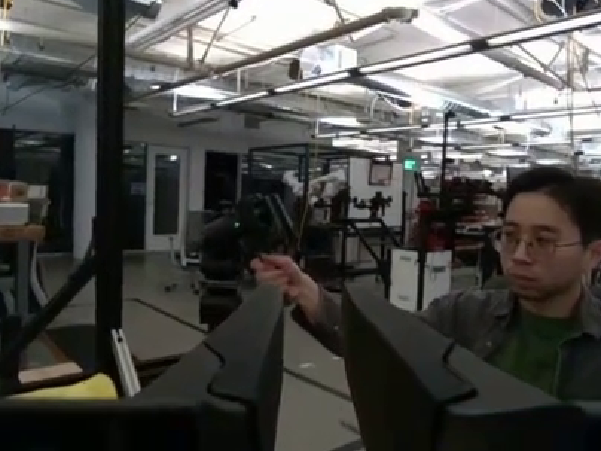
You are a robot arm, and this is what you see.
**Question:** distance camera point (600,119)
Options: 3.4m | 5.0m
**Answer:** 5.0m

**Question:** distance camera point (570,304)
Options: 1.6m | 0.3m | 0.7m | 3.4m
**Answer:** 0.7m

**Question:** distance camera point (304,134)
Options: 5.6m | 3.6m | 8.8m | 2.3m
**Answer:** 5.6m

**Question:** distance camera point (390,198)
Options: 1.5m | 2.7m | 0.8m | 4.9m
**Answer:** 4.9m

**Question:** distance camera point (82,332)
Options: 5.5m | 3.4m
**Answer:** 3.4m

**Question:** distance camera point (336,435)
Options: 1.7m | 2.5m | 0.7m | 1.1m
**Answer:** 2.5m

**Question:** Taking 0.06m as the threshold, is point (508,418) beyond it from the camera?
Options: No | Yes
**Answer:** No

